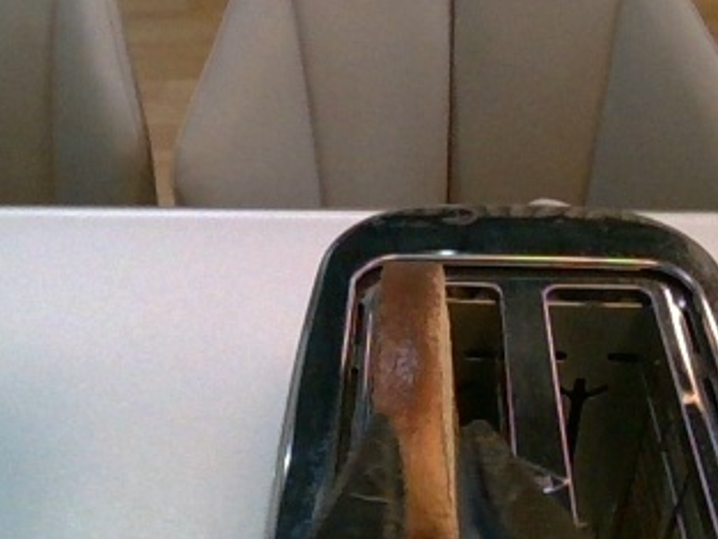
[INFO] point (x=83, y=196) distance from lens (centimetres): 83.9
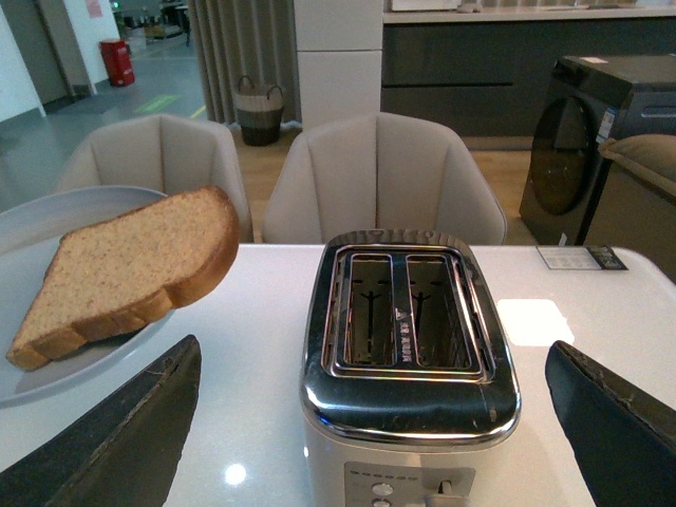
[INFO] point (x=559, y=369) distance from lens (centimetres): 9.5
